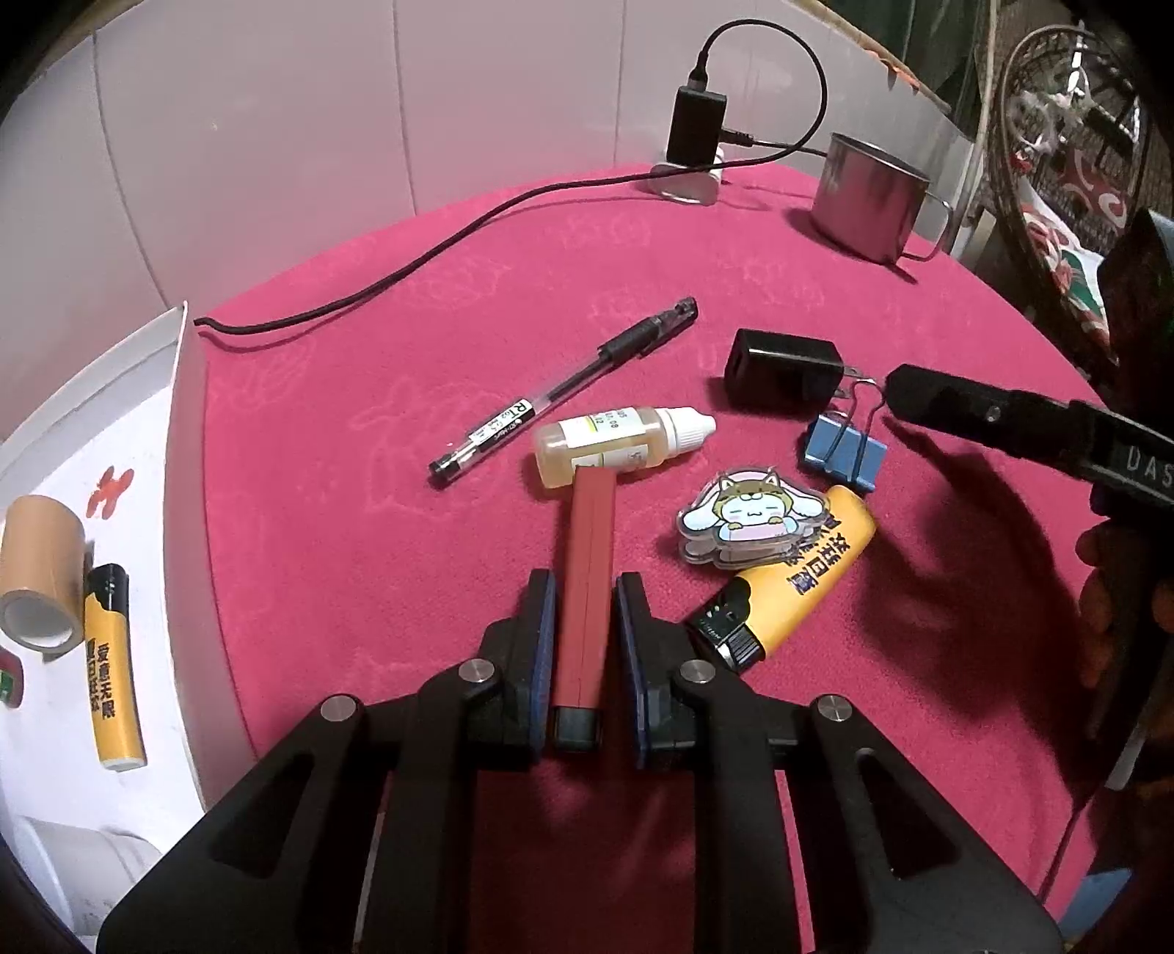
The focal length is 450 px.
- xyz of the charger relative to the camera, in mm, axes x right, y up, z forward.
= (87, 257, 257)
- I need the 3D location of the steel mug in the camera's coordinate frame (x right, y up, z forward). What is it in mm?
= (217, 210, 236)
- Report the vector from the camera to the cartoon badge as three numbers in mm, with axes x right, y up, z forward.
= (45, -13, 119)
